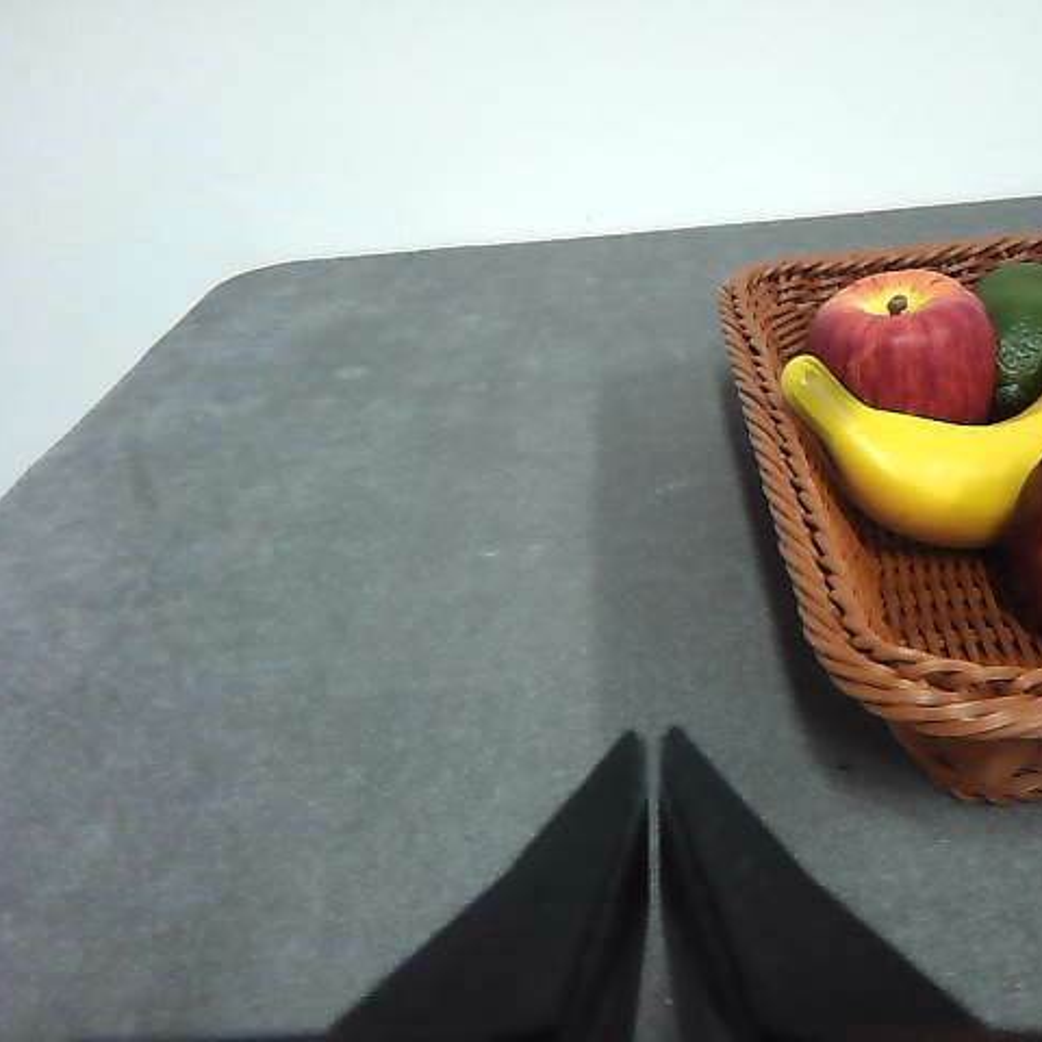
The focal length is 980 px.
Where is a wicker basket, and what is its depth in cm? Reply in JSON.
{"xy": [1008, 717], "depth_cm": 20.5}
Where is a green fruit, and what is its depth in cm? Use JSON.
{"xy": [1040, 309], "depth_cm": 38.5}
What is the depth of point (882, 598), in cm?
31.9
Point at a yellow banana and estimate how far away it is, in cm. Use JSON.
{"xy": [938, 483], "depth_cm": 30.4}
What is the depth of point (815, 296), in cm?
43.9
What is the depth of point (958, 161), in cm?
70.2
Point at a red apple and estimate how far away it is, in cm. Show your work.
Location: (906, 337)
Edges: (812, 320), (995, 357)
Span in pixels = sqrt((995 - 812)^2 + (357 - 320)^2) = 187 px
Real span ≈ 6.6 cm
Depth = focal length * real span / span in pixels = 980 * 6.6 / 187 = 34.6 cm
